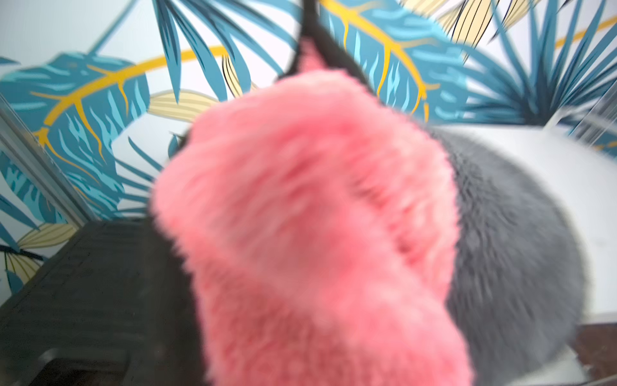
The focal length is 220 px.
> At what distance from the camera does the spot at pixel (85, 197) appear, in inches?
Its depth is about 19.5 inches.
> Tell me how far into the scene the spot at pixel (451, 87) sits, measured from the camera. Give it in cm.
Approximately 44.6 centimeters.
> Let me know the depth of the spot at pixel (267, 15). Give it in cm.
I'd say 33.9 centimeters.
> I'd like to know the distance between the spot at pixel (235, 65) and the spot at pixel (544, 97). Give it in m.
My estimate is 0.664 meters.
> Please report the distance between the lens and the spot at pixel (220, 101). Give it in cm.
The spot at pixel (220, 101) sits about 40.5 centimeters away.
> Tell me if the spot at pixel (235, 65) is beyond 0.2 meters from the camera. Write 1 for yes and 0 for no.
1
